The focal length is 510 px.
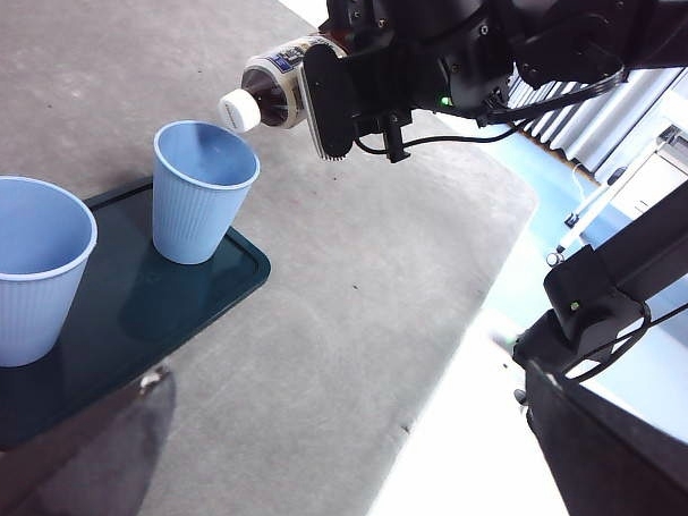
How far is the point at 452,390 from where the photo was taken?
0.51 meters

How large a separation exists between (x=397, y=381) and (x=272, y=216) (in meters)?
0.23

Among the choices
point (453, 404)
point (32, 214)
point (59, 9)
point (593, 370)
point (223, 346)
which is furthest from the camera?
point (59, 9)

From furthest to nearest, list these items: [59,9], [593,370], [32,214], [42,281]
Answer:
[59,9], [593,370], [32,214], [42,281]

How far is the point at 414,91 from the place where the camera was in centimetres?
35.9

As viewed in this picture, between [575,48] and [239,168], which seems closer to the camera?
[575,48]

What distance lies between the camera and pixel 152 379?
0.371 feet

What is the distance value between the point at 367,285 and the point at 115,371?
274 mm

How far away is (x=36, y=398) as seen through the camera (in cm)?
34.6

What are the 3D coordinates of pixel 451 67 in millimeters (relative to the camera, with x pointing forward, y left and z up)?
(327, -69, 121)

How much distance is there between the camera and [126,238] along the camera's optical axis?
0.47 meters

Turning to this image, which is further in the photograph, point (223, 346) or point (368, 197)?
point (368, 197)

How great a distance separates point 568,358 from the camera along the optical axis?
52.7cm

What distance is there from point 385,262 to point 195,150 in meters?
0.26

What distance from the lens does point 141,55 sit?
2.262ft

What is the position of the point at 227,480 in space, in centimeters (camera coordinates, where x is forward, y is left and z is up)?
(36.5, 8.2, -15.6)

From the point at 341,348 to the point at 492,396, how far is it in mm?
168

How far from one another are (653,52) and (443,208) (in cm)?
46.6

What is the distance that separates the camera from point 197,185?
393 millimetres

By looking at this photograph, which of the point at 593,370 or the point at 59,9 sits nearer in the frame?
the point at 593,370

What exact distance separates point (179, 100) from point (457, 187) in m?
0.43

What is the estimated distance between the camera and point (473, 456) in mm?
465

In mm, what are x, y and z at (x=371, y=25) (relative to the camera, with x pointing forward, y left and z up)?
(362, -19, 164)
